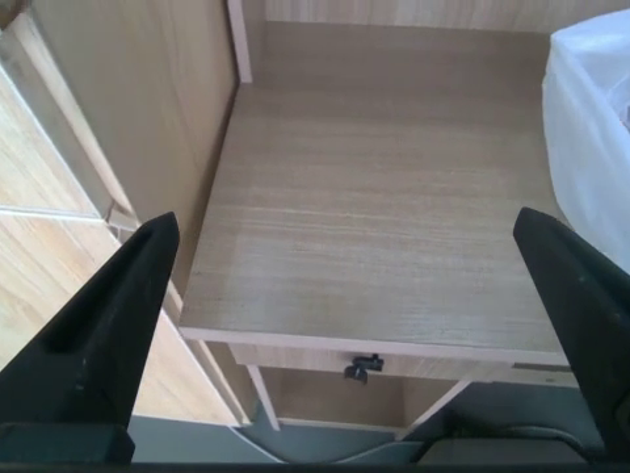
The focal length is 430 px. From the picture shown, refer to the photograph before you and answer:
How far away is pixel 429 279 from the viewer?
1.322 ft

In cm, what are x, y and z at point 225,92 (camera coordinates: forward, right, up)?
(51.5, -10.6, 16.9)

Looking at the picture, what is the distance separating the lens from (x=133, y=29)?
0.960 feet

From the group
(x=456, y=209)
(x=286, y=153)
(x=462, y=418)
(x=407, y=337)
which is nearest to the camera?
(x=407, y=337)

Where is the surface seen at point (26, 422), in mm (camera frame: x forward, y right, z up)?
(66, -45, -29)

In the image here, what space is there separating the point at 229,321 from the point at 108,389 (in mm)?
295

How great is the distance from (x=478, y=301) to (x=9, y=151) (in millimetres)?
370

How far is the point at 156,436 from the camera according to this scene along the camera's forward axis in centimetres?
96.2

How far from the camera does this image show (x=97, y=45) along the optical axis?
0.25m

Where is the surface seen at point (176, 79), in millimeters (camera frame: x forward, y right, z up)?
(374, -119, 135)

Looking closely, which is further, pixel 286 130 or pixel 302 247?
pixel 286 130

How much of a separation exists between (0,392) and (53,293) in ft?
1.28

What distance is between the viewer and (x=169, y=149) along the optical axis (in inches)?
14.72

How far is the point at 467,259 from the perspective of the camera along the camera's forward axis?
0.42 meters

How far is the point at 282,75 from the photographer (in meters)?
0.56

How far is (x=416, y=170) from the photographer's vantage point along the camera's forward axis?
0.48 metres

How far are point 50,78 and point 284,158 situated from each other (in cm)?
28.1

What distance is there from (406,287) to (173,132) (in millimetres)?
249

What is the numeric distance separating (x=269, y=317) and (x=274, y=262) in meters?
0.06

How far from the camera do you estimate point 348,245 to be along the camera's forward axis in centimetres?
42.1

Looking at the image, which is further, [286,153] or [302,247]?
[286,153]

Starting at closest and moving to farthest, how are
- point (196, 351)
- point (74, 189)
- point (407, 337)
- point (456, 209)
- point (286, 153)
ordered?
1. point (74, 189)
2. point (407, 337)
3. point (456, 209)
4. point (286, 153)
5. point (196, 351)
